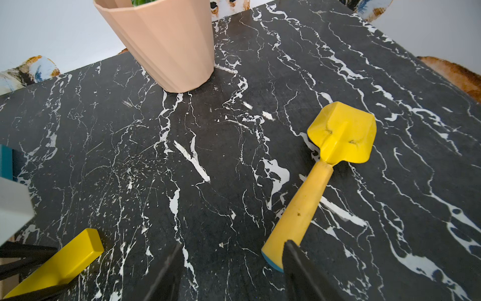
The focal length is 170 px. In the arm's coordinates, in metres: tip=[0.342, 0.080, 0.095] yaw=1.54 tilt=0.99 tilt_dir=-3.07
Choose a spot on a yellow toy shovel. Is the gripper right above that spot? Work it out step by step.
Yellow toy shovel: pixel (341, 131)
Spot straight below the gripper: (247, 251)
Offset right in the picture ≈ 0.108 m
Offset up in the picture ≈ 0.106 m
Picture right, in the arm's axes = (cos(yaw), sin(yaw)) = (cos(1.54), sin(1.54)) = (0.031, 1.000)
Picture up, in the arm's axes = (-sin(yaw), cos(yaw)) = (-1.000, 0.031)
Move = offset right × picture right + offset up × picture up = 0.108 × (0.031, 1.000) + 0.106 × (-1.000, 0.031) = (-0.103, 0.111) m
Target = tip + move = (0.342, 0.080) + (-0.103, 0.111) = (0.239, 0.191) m
Distance to move = √((-0.103)² + 0.111²) = 0.151 m
Lined up (within 0.02 m)? 0.151 ≥ 0.02, so no
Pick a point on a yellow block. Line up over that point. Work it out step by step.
Yellow block: pixel (79, 253)
Spot straight below the gripper: (247, 251)
Offset right in the picture ≈ -0.171 m
Offset up in the picture ≈ -0.002 m
Picture right, in the arm's axes = (cos(yaw), sin(yaw)) = (cos(1.54), sin(1.54)) = (0.031, 1.000)
Picture up, in the arm's axes = (-sin(yaw), cos(yaw)) = (-1.000, 0.031)
Move = offset right × picture right + offset up × picture up = -0.171 × (0.031, 1.000) + (-0.002) × (-1.000, 0.031) = (-0.003, -0.171) m
Target = tip + move = (0.342, 0.080) + (-0.003, -0.171) = (0.339, -0.091) m
Distance to move = √((-0.003)² + (-0.171)²) = 0.171 m
Lined up already (within 0.02 m)? 0.171 ≥ 0.02, so no
